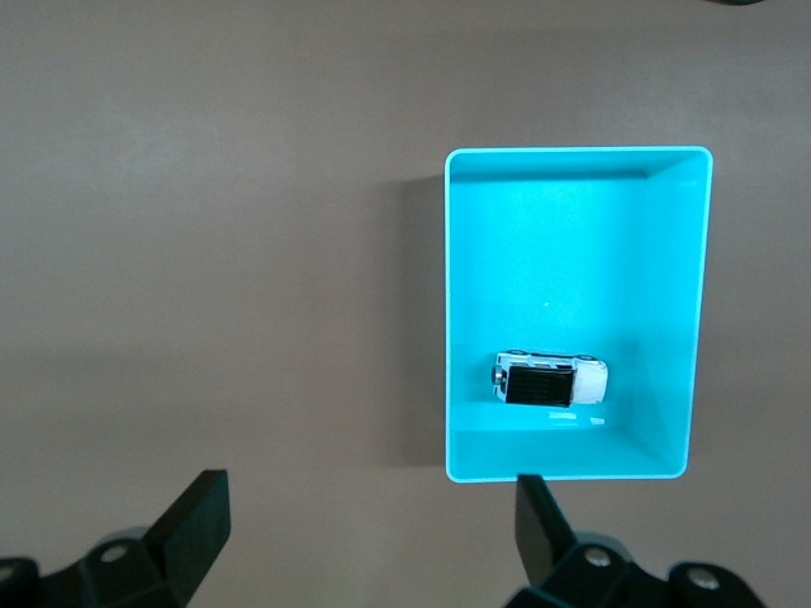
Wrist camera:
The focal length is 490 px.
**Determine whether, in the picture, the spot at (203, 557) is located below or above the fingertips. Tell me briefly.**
In the picture, the spot at (203, 557) is below the fingertips.

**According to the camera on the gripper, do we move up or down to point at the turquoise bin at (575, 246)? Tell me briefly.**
Up in the wrist-cam view.

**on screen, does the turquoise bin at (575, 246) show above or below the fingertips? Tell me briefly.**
In the shot, the turquoise bin at (575, 246) is above the fingertips.

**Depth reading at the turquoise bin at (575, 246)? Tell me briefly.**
I'd estimate 53.8 cm.

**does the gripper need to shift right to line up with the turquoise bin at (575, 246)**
yes

